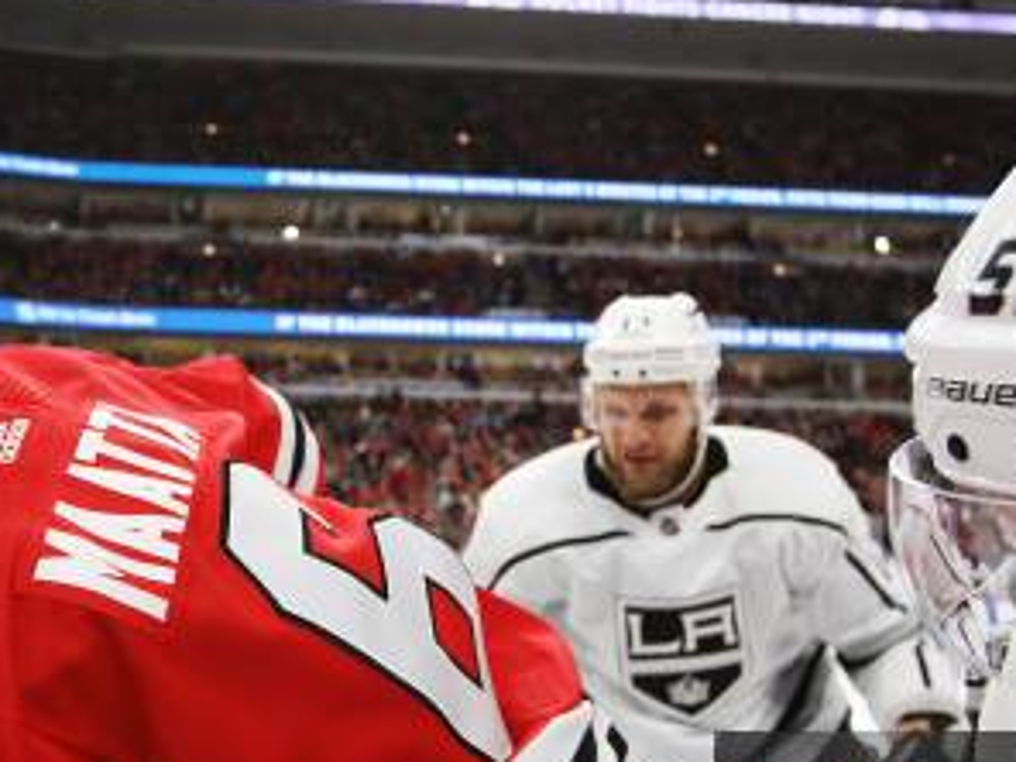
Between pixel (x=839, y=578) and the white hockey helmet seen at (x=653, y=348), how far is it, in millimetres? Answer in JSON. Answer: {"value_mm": 497}
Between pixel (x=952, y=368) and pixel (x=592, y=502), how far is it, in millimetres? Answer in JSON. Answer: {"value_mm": 2214}
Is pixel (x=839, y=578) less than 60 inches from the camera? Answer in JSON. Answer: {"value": false}
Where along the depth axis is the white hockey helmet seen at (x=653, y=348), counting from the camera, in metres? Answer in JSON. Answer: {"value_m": 3.280}
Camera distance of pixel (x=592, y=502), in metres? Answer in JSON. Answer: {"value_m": 3.404}
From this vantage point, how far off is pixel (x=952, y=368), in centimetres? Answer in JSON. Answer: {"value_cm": 119.5}
